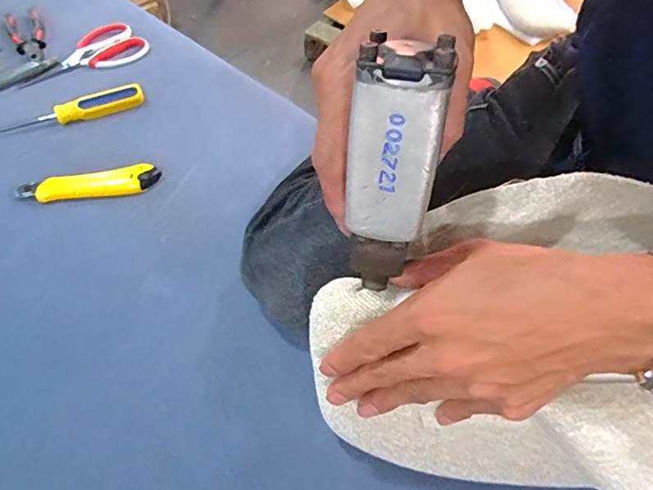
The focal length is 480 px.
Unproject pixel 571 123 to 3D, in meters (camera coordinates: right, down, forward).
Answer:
(0.207, -0.103, 0.417)

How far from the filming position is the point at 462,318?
23.8 centimetres

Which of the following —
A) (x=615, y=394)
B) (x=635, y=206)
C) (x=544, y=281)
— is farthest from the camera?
(x=635, y=206)

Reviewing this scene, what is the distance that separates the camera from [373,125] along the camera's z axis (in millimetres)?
211

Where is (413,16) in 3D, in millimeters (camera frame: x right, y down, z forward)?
(43, -115, 242)

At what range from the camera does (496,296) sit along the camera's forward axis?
0.768ft

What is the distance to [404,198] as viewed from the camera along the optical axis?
8.95 inches

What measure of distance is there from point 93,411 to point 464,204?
37.1 cm

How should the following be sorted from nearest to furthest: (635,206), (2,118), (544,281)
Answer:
(544,281) < (635,206) < (2,118)

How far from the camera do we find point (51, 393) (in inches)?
17.19

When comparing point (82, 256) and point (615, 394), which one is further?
point (82, 256)

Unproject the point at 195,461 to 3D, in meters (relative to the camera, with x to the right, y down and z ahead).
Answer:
(-0.116, 0.191, 0.416)

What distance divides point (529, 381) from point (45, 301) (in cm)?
46.4

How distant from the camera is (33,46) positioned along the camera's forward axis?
0.71 meters

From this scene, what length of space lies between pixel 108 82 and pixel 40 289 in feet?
1.13

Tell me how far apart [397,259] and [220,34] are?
2208mm

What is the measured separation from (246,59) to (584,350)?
2028 millimetres

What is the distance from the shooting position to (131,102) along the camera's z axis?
0.64 metres

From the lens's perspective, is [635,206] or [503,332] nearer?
[503,332]

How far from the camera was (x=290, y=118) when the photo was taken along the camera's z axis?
2.124 ft

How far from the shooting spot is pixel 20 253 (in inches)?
20.18

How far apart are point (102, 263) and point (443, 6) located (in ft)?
1.41

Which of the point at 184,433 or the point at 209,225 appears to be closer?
the point at 184,433
